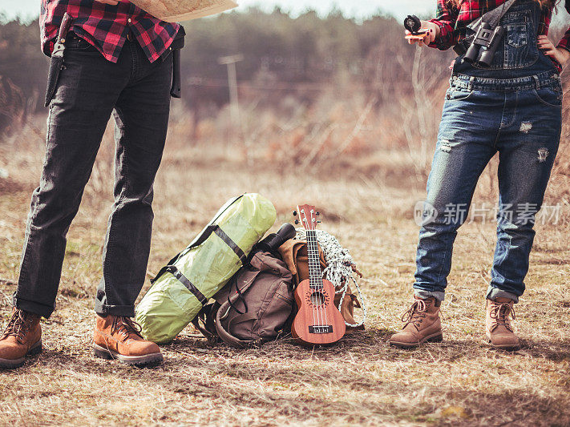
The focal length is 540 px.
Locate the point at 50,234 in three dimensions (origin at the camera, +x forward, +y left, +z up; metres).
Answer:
(2.19, 0.95, -0.08)

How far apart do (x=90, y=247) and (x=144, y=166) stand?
2.49 meters

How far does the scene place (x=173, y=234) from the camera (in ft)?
17.9

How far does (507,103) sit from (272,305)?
140 cm

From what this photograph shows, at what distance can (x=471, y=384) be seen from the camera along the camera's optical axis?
2070 mm

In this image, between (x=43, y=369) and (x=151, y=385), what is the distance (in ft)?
1.70

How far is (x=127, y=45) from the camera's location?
220 centimetres

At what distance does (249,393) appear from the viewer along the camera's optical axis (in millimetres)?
2036

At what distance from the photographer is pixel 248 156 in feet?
34.1

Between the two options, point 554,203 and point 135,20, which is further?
point 554,203

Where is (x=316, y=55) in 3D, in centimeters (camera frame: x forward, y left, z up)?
(2181, -125, 632)

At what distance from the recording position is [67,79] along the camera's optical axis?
6.95 ft

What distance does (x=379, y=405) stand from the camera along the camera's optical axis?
1.88m

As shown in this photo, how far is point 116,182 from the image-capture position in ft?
8.06

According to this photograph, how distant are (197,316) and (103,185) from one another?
3635 millimetres

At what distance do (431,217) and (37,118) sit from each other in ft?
17.0

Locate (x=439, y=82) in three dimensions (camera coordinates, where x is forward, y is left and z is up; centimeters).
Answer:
(754, -213, 181)

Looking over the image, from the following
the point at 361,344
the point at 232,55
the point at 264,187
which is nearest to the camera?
the point at 361,344

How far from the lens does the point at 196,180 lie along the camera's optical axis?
32.1 feet

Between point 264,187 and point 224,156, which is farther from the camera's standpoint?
point 224,156

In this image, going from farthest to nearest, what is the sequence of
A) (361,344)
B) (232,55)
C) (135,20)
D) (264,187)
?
(232,55)
(264,187)
(361,344)
(135,20)

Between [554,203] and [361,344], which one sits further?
[554,203]

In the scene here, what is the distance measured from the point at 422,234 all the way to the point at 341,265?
45 centimetres
